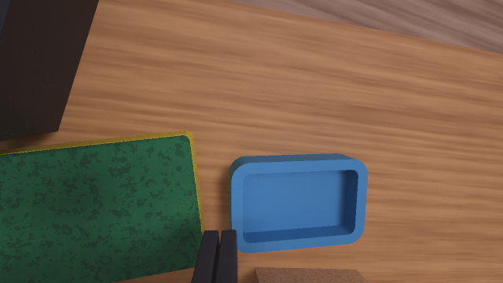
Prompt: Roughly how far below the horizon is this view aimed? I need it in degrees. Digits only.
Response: 78

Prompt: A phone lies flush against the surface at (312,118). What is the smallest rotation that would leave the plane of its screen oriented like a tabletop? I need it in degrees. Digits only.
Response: 0

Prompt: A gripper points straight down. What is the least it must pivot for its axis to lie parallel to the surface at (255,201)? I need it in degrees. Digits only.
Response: 90

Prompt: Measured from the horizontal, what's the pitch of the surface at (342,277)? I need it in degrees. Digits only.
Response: 90

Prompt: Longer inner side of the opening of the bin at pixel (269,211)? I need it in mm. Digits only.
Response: 74

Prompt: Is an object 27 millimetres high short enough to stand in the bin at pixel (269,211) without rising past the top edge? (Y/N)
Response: N

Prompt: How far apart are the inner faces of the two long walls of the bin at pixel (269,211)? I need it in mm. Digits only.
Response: 43

